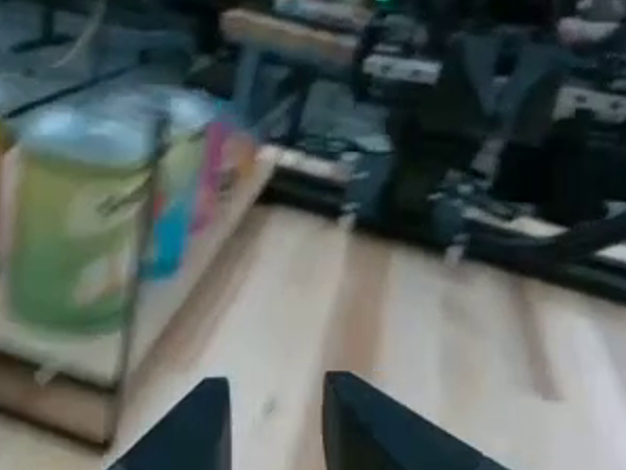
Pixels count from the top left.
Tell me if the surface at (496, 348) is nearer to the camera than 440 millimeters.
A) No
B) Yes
A
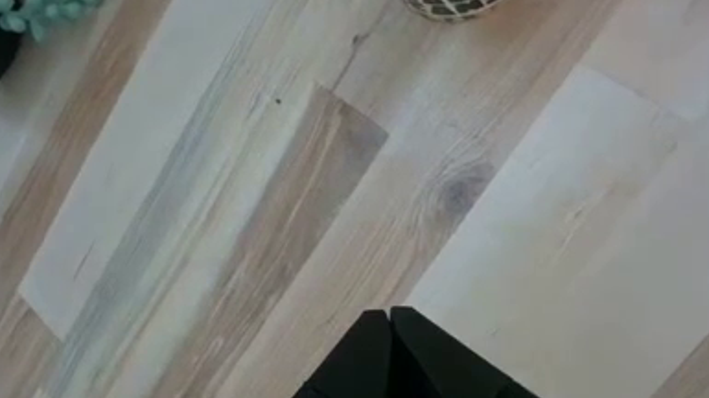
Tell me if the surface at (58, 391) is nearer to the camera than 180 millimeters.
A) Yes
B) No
B
